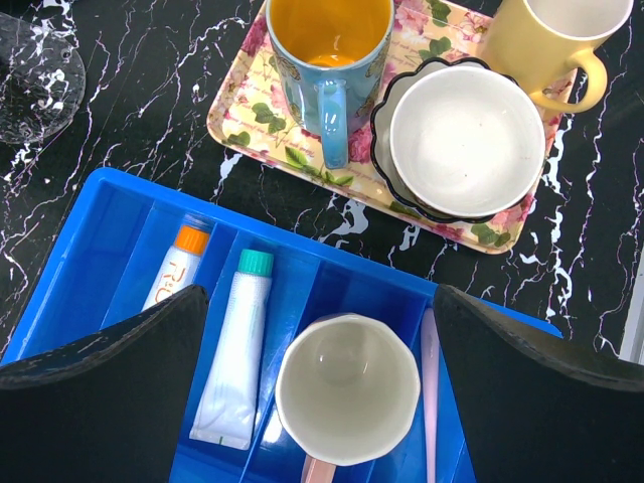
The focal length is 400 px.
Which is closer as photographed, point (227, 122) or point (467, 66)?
point (467, 66)

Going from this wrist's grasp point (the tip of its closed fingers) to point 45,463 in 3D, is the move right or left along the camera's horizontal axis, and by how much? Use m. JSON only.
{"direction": "left", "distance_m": 0.045}

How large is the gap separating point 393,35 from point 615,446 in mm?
395

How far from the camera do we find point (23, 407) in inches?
2.29

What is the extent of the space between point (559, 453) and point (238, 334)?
0.879 feet

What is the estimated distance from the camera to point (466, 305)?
4.70 inches

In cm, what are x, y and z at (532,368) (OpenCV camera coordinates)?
(4.3, 2.5, 8.1)

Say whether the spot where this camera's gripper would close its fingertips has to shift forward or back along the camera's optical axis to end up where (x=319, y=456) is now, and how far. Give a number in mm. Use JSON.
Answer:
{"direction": "forward", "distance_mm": 68}

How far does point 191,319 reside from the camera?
13.2 cm

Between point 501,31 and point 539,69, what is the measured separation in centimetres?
4.3

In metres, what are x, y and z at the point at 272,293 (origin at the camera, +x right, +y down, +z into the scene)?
(-0.047, 0.041, 0.343)

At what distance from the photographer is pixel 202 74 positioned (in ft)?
1.24

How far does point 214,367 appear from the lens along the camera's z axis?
1.038 feet

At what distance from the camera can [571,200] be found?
1.185ft

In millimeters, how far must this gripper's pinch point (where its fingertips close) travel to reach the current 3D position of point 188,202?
164

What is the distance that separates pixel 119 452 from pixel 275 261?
0.26m

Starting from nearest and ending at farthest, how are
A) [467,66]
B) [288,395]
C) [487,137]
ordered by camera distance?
[288,395], [467,66], [487,137]

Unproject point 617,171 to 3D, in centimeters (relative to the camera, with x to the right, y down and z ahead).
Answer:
(27.3, -7.0, 36.5)

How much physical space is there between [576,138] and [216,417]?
0.41 meters

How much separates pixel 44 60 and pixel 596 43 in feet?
1.56

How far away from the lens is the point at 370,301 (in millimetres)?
341

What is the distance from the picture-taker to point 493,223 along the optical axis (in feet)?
1.16

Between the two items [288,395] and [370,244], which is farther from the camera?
[370,244]

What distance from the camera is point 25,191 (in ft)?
1.19

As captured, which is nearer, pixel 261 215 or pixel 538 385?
pixel 538 385

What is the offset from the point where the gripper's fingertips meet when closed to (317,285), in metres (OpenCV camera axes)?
(-0.005, 0.012, 0.169)

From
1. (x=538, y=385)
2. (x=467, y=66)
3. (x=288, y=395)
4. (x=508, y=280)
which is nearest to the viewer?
(x=538, y=385)
